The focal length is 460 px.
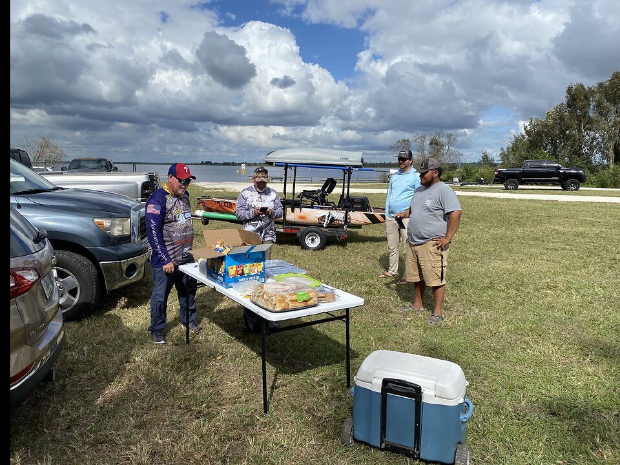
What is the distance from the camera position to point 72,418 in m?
3.39

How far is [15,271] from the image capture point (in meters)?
2.68

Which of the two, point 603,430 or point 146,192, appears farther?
point 146,192

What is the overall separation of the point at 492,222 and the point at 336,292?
11.6 meters

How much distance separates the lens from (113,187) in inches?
395

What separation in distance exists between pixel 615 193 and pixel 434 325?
27.7 m

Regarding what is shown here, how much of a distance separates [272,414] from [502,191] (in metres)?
28.7

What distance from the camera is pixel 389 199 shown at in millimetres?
7297

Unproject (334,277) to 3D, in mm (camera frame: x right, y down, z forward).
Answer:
(404, 725, 7348)

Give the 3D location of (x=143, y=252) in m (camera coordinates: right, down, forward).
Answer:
(-2.01, 0.24, 5.56)

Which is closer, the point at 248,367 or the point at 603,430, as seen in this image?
the point at 603,430

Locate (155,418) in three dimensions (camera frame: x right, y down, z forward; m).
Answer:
(-1.14, 1.39, 3.41)

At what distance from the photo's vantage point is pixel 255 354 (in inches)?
176

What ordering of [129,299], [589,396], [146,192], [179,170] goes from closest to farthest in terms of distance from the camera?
1. [589,396]
2. [179,170]
3. [129,299]
4. [146,192]

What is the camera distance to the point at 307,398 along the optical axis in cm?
370

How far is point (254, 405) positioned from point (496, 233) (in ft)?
32.7

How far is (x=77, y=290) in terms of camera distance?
16.7 feet

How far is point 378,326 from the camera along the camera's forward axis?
5214 mm

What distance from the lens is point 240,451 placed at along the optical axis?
3.04m

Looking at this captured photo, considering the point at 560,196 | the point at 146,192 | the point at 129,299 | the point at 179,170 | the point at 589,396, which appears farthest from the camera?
the point at 560,196

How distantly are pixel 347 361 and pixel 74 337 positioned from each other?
2883 mm

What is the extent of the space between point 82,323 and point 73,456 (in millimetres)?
2391

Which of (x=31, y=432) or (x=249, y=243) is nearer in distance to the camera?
(x=31, y=432)
